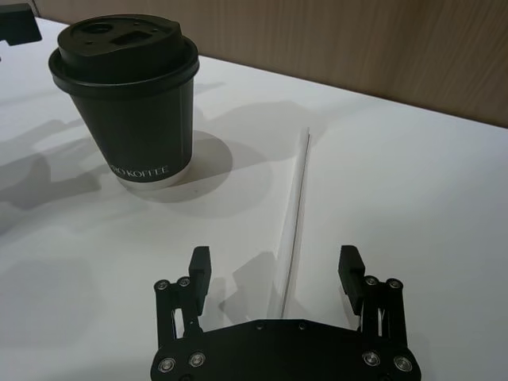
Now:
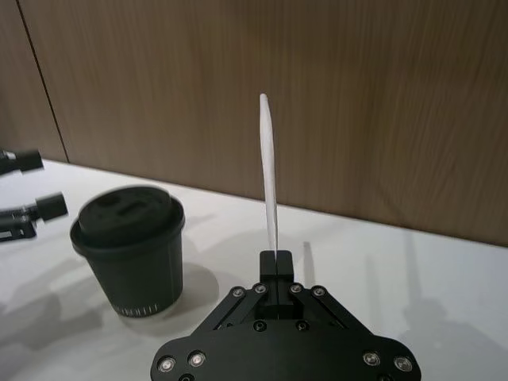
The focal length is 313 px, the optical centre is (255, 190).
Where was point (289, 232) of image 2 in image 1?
[308, 106]
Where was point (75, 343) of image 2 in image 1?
[71, 204]
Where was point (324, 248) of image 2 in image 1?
[349, 125]
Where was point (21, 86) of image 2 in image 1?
out of view
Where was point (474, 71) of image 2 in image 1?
out of view
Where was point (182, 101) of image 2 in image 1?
out of view
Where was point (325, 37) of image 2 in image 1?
out of view
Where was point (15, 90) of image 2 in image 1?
out of view
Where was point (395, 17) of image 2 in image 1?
out of view
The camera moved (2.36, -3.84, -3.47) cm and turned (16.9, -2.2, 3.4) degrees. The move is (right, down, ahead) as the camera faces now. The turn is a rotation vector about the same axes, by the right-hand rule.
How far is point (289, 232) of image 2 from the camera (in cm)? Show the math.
Match in image 1: (308, 106)
Lens distortion: small
Corrected for the turn = (308, 106) rotated by (-16.9, 2.2, -3.4) degrees = (316, 197)
Shift in y = 197 - 232 = -35 px
Pixels from centre = 197 - 190 = 7 px
Depth = (focal length * move down - pixels from centre * move ahead) / shift = (313 * (-3.84) - 7 * (-3.47)) / (-35) = (-1201.92 - (-24.29)) / (-35) = -1177.63 / (-35) = 33.6 cm
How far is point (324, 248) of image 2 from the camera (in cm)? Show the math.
Match in image 1: (349, 125)
Lens distortion: small
Corrected for the turn = (349, 125) rotated by (-16.9, 2.2, -3.4) degrees = (359, 212)
Shift in y = 212 - 248 = -36 px
Pixels from centre = 212 - 190 = 22 px
Depth = (focal length * move down - pixels from centre * move ahead) / shift = (313 * (-3.84) - 22 * (-3.47)) / (-36) = (-1201.92 - (-76.34)) / (-36) = -1125.58 / (-36) = 31.3 cm
